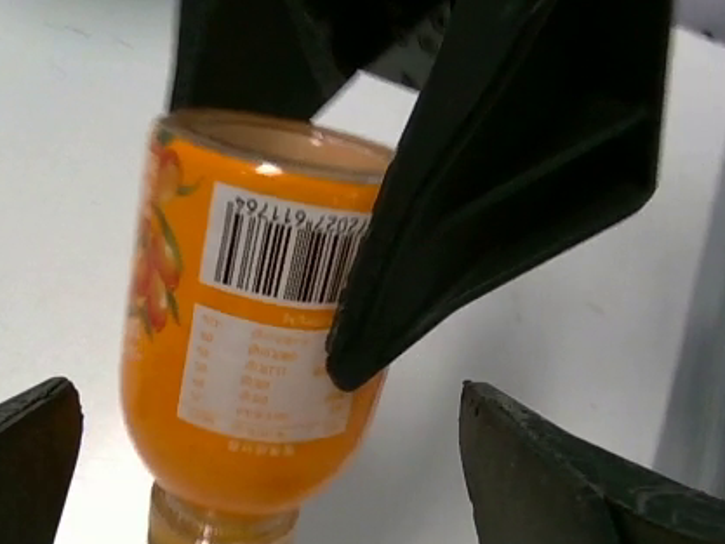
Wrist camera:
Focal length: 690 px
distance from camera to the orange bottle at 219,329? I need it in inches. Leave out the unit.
5.3

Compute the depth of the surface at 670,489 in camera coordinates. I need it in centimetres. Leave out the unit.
8.9

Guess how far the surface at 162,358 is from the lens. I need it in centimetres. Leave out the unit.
14.1

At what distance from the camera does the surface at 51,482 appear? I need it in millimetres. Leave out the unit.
124

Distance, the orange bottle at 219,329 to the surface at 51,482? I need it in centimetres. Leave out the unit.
4.4

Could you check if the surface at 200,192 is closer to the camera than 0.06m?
No

